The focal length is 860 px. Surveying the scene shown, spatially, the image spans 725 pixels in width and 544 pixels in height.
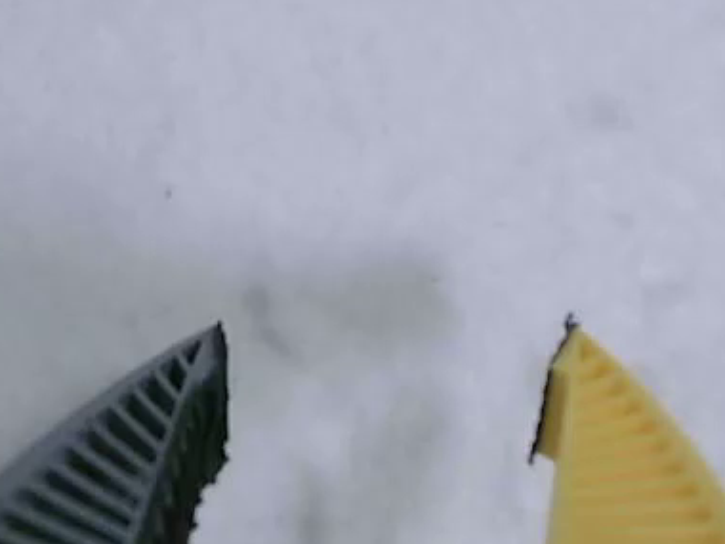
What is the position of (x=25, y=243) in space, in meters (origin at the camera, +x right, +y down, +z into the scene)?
(-0.056, -0.005, 0.138)

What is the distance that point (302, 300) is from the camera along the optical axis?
143 mm

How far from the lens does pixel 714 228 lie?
0.149 meters

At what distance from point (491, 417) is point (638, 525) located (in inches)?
1.77

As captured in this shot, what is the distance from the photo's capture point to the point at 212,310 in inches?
5.58

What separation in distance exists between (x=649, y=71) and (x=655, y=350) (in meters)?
0.046

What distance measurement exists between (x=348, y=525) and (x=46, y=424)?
0.052 m

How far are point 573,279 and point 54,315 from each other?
0.282ft

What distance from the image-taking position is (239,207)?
0.142 meters

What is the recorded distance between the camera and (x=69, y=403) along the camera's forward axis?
0.140 m

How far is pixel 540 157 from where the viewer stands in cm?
14.6

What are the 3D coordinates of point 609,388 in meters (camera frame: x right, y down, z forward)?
(0.033, 0.015, 0.121)

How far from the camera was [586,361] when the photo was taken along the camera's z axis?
0.409 ft

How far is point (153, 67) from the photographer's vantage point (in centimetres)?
14.0

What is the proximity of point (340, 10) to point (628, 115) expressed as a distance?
51 mm

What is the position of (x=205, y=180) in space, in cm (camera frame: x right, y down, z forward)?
(-2.6, -1.5, 14.1)

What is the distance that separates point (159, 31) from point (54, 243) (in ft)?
0.130

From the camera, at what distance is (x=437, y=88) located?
0.144m
